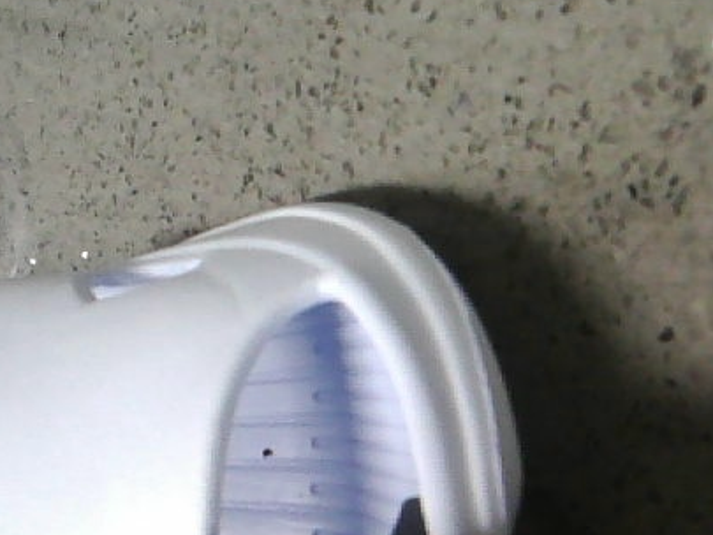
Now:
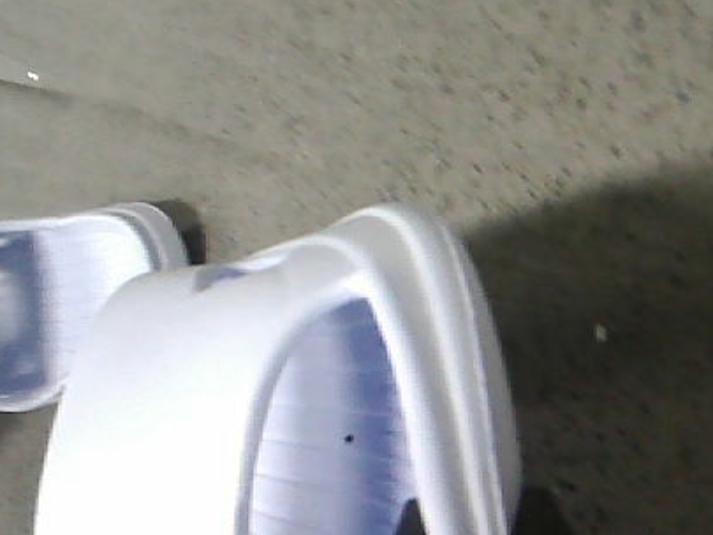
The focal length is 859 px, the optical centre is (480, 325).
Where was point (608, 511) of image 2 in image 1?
hidden
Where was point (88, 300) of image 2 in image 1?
out of view
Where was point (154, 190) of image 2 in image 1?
out of view
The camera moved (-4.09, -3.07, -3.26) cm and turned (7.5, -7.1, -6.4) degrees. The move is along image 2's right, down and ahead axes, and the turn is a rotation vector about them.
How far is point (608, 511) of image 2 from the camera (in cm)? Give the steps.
Match in image 1: hidden, so can't triangulate
Depth by eye ≈ 21.0 cm
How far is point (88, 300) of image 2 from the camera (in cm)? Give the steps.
Match in image 1: out of view, so can't triangulate
Depth by eye ≈ 42.4 cm
